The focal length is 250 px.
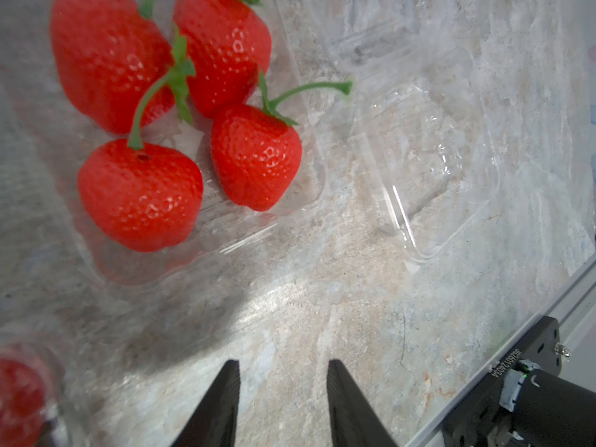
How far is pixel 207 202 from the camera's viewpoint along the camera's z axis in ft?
0.398

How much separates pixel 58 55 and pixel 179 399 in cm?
13.9

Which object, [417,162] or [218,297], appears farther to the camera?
[417,162]

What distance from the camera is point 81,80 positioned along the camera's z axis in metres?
0.078

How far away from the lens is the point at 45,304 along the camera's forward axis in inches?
3.67

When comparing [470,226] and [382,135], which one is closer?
[382,135]

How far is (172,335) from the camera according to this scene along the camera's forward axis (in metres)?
0.116

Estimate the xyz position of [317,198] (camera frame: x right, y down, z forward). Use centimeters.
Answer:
(1.1, -1.4, 15.2)

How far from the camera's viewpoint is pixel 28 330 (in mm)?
91

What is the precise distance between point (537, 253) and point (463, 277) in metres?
0.134

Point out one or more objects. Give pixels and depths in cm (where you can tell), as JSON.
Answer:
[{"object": "empty container", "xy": [431, 162], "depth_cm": 20.0}, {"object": "clear container", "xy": [212, 227]}]

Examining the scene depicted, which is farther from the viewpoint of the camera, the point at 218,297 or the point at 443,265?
the point at 443,265

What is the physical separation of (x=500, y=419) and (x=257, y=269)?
0.954ft

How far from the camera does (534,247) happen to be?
284mm

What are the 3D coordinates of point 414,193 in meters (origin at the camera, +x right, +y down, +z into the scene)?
(0.086, -0.021, 0.192)

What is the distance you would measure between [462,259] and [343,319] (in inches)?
5.10

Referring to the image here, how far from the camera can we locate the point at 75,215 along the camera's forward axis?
97 millimetres

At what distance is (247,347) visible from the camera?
134 mm
